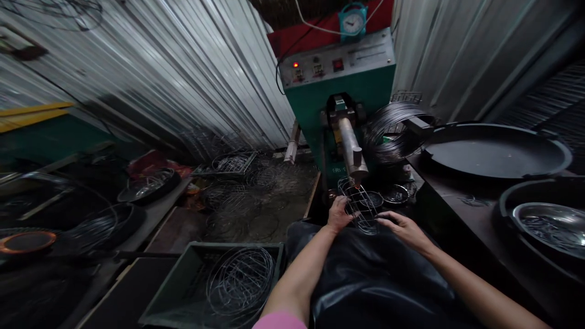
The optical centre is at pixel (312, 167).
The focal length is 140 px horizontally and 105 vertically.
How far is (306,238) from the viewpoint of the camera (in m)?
0.521

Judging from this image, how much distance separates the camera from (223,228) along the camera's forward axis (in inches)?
46.24

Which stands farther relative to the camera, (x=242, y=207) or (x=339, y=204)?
(x=242, y=207)

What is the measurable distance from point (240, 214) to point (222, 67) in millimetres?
1385

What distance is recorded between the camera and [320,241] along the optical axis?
15.24 inches

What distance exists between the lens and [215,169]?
133.9cm

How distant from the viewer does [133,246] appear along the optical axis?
84.6 cm

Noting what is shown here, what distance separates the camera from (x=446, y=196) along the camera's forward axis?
56.2 cm

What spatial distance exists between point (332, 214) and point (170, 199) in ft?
4.634

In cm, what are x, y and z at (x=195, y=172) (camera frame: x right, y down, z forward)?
(-115.2, 6.7, 142.5)

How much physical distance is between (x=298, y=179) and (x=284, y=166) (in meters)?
0.236

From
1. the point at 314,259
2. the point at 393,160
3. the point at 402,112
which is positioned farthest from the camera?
the point at 393,160

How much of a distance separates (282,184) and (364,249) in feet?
3.321

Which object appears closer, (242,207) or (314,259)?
(314,259)

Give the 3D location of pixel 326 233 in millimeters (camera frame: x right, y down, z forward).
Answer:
(40, 251, 411)

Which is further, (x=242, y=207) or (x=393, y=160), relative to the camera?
(x=242, y=207)

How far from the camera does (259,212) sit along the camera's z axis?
3.887ft

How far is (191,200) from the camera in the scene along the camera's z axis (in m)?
1.395

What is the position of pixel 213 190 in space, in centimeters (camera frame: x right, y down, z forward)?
(-88.7, 28.1, 130.0)

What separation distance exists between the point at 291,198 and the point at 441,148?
1116 millimetres

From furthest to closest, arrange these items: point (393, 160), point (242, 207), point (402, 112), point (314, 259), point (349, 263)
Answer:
1. point (242, 207)
2. point (393, 160)
3. point (402, 112)
4. point (349, 263)
5. point (314, 259)

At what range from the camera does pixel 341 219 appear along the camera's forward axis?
1.403ft

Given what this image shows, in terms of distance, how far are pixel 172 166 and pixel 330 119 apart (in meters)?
1.905
